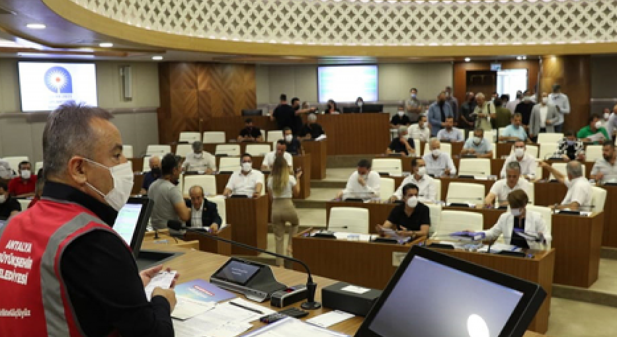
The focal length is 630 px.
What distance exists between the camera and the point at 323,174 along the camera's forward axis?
12.0 meters

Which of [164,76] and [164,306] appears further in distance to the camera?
[164,76]

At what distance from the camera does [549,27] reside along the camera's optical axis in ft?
43.2

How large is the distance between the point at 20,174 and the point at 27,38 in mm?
2032

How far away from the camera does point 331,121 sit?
13.5 meters

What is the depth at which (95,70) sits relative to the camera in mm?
14735

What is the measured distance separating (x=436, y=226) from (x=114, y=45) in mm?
6402

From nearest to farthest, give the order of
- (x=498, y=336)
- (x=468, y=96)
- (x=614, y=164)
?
(x=498, y=336) < (x=614, y=164) < (x=468, y=96)

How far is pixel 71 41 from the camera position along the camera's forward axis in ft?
32.9

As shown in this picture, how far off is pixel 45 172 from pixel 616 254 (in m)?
7.46

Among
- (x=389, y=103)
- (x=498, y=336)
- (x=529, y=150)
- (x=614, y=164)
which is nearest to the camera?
(x=498, y=336)

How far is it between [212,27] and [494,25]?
19.6 ft

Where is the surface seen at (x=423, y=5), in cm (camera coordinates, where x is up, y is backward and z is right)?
(347, -1337, 245)

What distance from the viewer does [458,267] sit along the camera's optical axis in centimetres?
174

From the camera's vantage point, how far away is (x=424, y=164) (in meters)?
8.12

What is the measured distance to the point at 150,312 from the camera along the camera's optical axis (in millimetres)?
1734

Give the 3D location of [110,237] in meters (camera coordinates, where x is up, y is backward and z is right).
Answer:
(-0.19, -1.71, -0.54)

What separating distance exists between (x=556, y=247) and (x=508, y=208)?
2.35ft

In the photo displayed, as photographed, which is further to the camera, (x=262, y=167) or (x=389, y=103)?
(x=389, y=103)

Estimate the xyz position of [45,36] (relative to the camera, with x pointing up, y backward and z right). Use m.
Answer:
(1.93, -9.23, -3.84)

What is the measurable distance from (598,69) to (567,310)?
1199 cm

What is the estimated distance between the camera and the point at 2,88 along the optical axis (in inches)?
518

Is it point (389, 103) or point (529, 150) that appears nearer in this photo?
point (529, 150)
